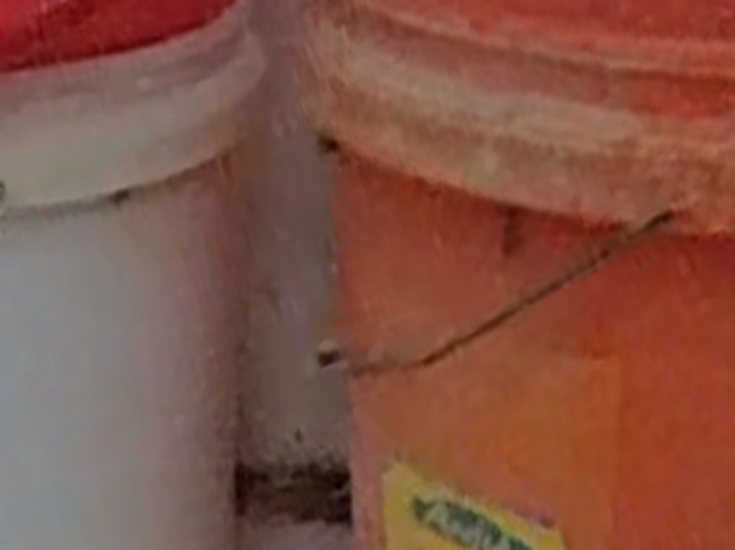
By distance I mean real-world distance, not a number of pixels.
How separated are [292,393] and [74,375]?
0.198 m

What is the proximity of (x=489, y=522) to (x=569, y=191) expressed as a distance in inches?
5.75

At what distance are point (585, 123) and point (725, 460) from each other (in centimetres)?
13.0

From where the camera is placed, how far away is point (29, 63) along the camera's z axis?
2.099 feet

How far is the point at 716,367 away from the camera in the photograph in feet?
1.842

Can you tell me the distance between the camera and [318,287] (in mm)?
866

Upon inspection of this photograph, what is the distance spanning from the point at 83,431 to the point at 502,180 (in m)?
0.336

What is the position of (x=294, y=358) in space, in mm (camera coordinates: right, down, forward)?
(-38, 44, 937)

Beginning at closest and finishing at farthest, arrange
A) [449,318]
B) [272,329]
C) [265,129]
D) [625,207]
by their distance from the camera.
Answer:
[625,207], [449,318], [265,129], [272,329]

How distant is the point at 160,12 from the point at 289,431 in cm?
36.7

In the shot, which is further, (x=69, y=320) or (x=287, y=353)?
(x=287, y=353)

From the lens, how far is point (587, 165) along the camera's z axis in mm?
541

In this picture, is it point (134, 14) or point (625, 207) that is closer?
point (625, 207)

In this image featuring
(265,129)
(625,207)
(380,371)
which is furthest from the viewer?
(265,129)

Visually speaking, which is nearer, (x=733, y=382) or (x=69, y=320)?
(x=733, y=382)

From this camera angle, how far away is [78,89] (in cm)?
65.9

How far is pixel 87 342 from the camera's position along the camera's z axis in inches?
30.30

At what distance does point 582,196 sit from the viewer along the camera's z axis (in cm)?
54.6

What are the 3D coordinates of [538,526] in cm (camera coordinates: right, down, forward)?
(6.1, 9.0, 62.0)

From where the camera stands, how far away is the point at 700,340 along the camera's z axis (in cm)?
55.5

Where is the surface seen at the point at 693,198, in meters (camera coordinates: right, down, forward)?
(0.100, -0.024, 0.536)

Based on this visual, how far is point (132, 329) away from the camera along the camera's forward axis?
0.781 meters

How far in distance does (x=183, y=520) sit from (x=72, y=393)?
0.144 m
